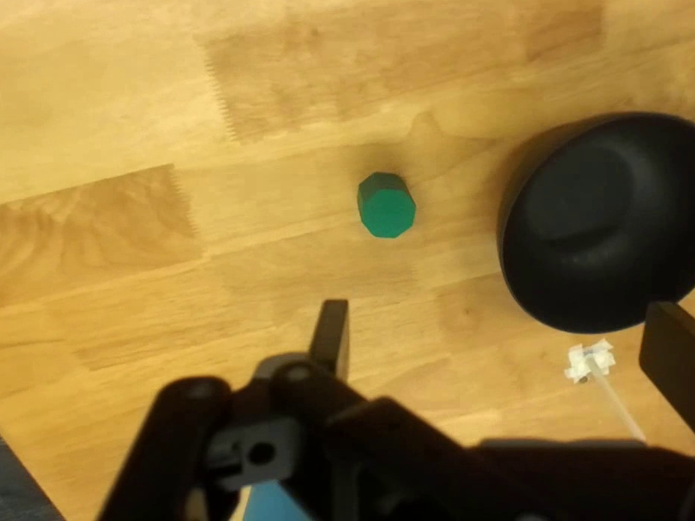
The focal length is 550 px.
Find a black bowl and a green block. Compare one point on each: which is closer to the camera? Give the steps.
Black bowl: at (616, 224), depth ≈ 45.0 cm
Green block: at (386, 204), depth ≈ 37.9 cm
Compare the depths: 37.9 < 45.0
Closer: green block
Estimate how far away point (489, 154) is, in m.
0.41
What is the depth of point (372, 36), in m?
0.36
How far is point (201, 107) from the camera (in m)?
0.37
